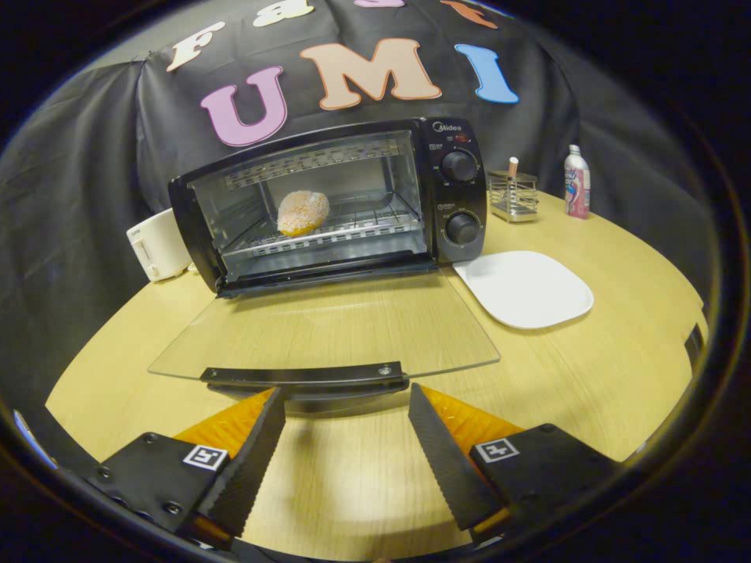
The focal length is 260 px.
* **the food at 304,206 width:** 5.8cm
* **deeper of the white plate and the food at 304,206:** the food
